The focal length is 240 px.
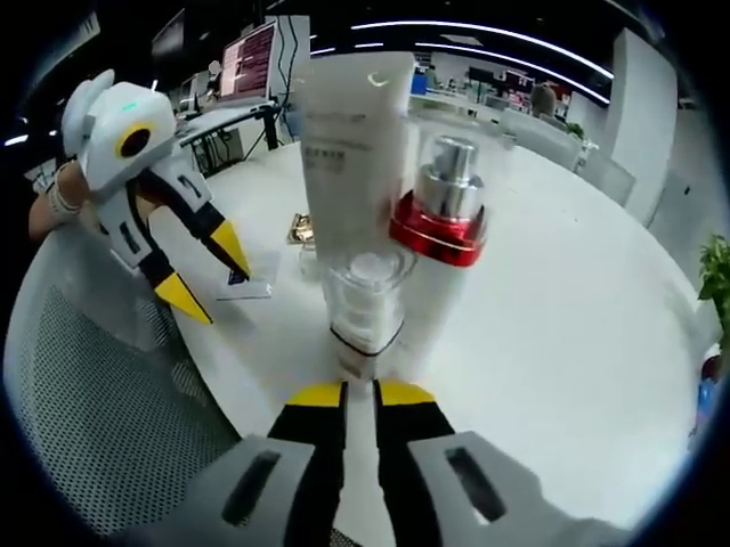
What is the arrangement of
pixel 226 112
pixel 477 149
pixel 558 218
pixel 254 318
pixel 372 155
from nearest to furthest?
pixel 477 149 < pixel 372 155 < pixel 254 318 < pixel 558 218 < pixel 226 112

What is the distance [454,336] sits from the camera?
0.621 ft

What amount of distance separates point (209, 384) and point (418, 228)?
0.195m

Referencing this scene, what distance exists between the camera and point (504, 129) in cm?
90.0

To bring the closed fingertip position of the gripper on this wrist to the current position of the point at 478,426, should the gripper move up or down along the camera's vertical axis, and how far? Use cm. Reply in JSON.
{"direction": "down", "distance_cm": 5.8}

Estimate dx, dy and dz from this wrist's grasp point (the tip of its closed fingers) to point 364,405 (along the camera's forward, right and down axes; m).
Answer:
(0.024, -0.010, 0.038)

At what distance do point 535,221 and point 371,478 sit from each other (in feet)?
1.362

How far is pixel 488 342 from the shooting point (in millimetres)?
183

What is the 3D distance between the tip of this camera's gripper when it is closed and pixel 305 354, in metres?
0.077

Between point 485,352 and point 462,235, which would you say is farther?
point 485,352

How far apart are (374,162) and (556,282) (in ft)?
0.932

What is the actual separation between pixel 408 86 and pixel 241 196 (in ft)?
1.251

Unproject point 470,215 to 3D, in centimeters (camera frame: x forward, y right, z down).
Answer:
(7.7, 3.8, -2.0)

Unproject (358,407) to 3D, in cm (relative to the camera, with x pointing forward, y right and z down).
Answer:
(15.1, -0.2, 9.5)

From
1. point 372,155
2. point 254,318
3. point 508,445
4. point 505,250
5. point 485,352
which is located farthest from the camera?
point 505,250

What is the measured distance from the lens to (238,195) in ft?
1.206

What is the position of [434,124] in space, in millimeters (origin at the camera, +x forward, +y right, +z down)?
(62, 22, -46)

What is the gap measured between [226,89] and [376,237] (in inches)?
32.45

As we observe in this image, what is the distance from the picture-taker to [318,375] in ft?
0.549

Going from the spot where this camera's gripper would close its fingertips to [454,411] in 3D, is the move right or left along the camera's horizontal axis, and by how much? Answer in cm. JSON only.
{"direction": "right", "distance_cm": 5.6}

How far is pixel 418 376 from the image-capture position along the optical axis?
0.165 metres

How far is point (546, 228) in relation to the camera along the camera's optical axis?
0.309 metres

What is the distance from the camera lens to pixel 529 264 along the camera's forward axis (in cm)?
25.0

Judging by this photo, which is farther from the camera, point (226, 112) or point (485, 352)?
point (226, 112)

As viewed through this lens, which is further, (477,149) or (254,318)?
(254,318)

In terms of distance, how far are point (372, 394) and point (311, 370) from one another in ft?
0.161

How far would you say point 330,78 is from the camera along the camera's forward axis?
0.071 m
